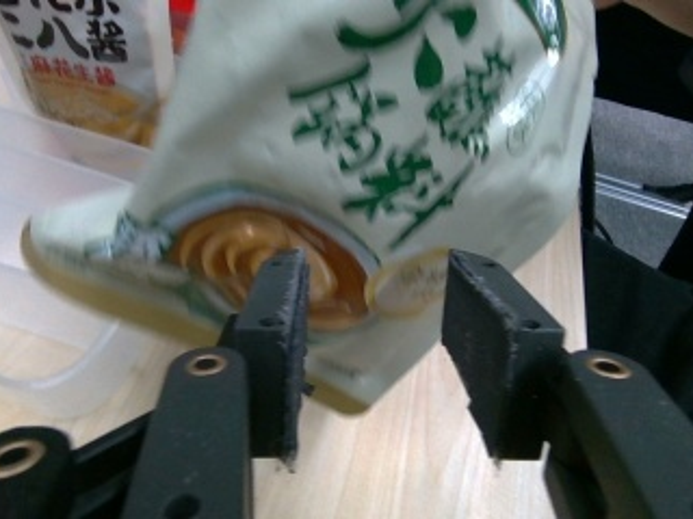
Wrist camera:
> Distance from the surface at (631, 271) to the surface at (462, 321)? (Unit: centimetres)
33.1
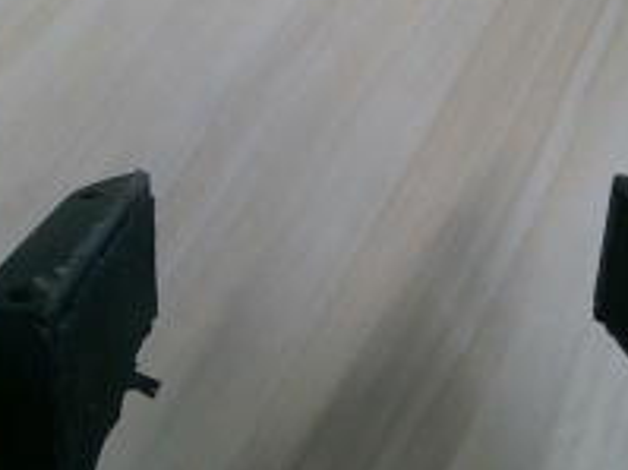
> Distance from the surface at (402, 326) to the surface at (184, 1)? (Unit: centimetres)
8.5
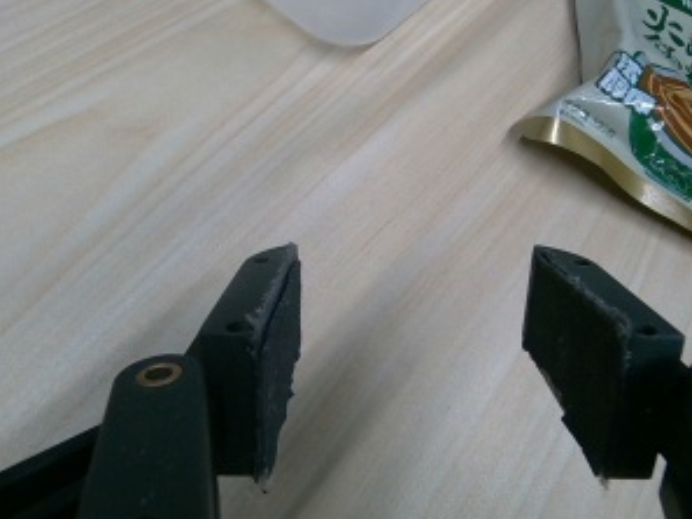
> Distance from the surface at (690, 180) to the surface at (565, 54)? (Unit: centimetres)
7.7
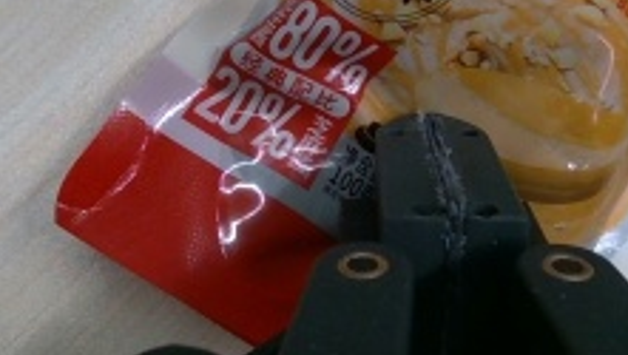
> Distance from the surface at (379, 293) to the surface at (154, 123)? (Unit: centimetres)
3.9
